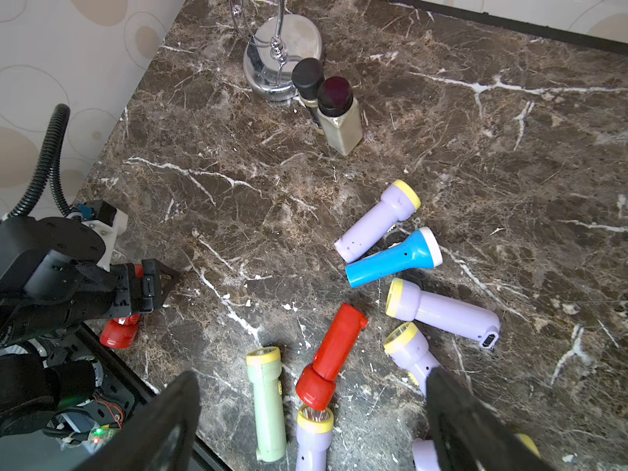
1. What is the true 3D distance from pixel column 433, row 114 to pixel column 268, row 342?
39.2 cm
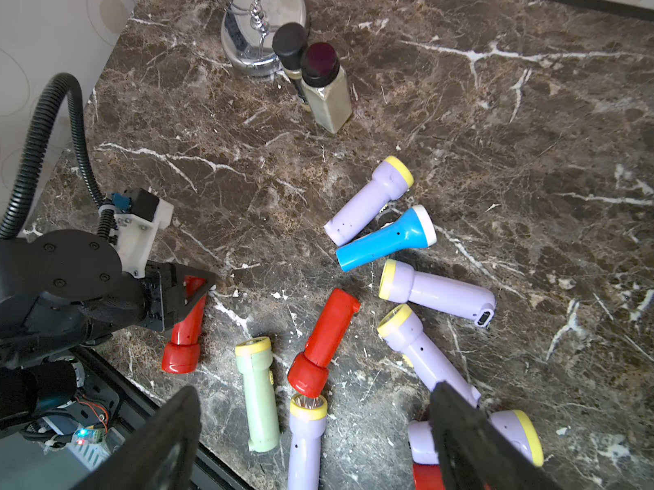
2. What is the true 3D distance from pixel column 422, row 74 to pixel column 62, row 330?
47.1 cm
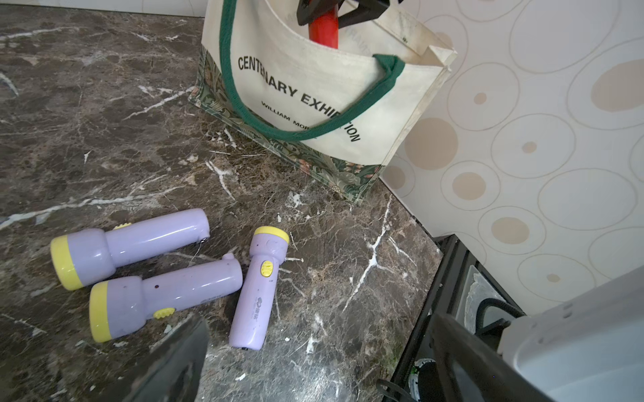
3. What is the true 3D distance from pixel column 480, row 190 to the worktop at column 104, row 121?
62.9 cm
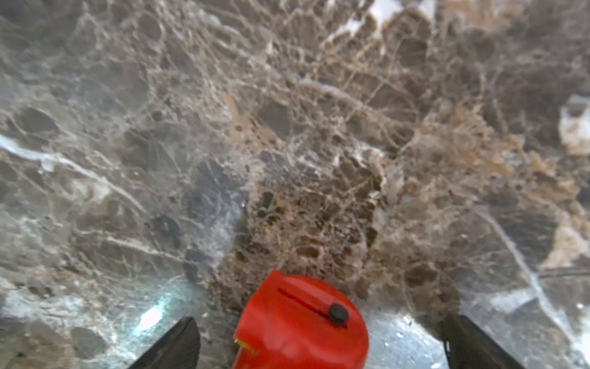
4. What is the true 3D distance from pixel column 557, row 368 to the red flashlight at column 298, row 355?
9.9 cm
